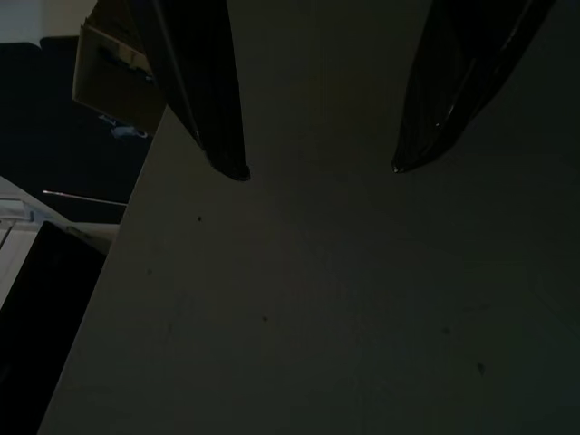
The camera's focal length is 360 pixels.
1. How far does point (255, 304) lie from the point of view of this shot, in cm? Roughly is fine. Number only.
13
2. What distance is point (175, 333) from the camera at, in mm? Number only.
129
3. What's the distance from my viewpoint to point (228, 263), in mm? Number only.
135
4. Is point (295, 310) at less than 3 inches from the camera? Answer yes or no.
No
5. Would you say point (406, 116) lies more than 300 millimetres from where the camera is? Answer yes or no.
No
